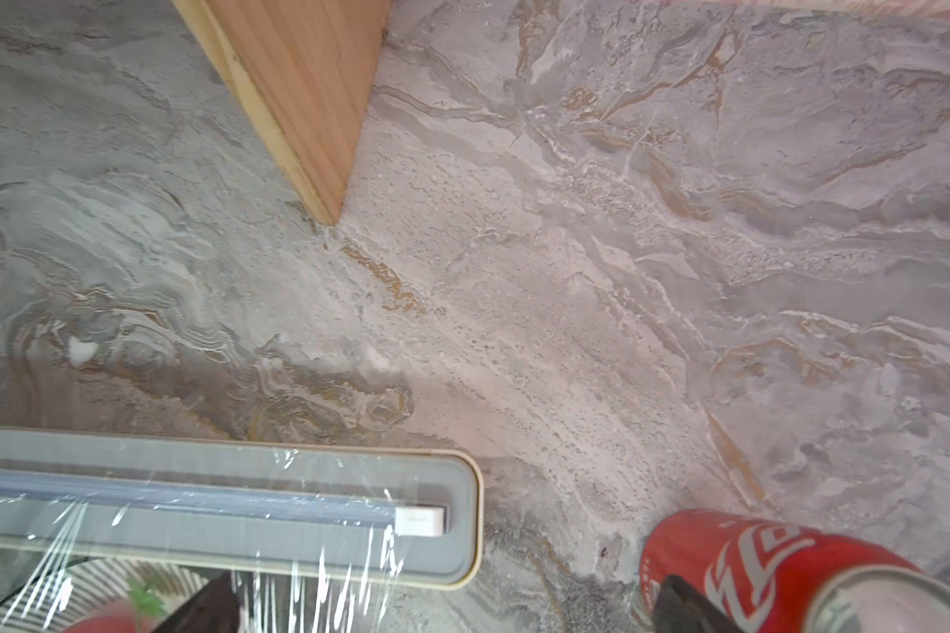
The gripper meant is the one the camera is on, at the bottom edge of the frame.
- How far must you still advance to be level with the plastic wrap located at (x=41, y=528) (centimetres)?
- 8.0 centimetres
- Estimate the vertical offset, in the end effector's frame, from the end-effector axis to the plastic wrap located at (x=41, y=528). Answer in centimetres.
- down 6.7 centimetres
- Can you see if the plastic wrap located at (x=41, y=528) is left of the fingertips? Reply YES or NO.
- YES
